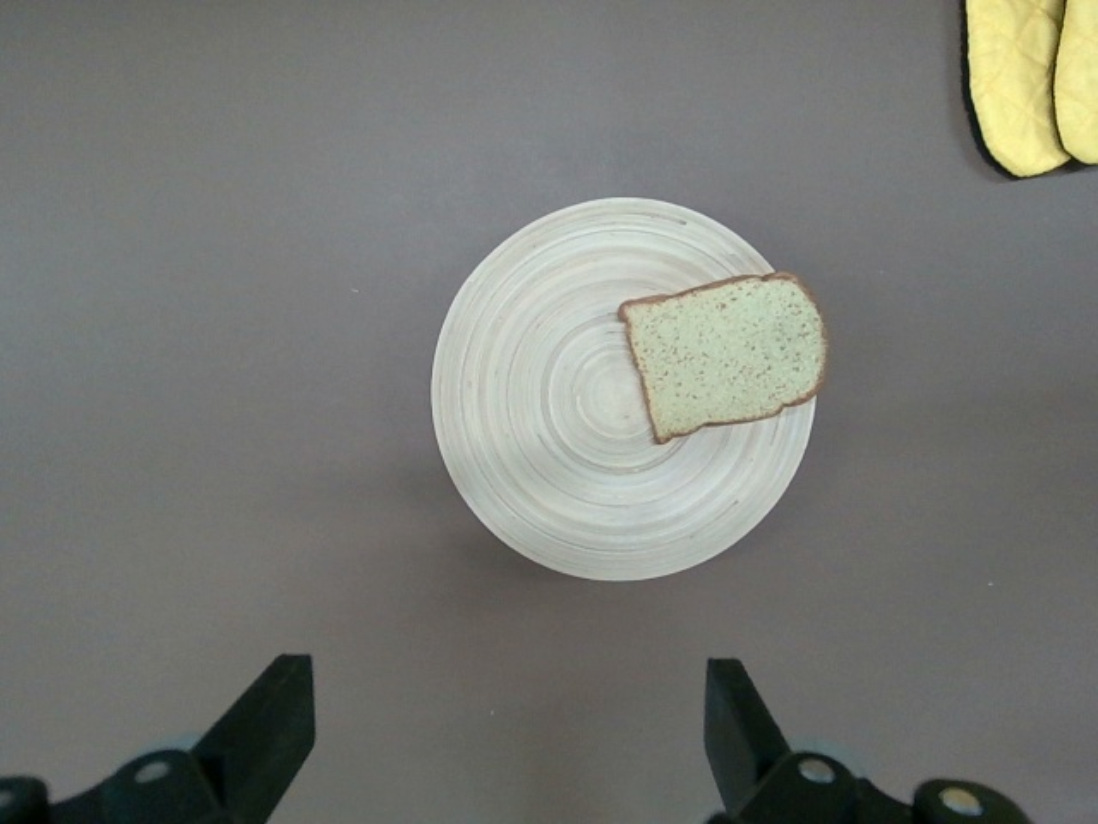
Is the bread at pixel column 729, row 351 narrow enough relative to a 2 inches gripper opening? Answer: no
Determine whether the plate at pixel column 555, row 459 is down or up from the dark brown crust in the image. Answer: down
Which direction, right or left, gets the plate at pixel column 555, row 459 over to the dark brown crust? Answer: right
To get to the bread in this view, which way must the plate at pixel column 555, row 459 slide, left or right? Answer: right
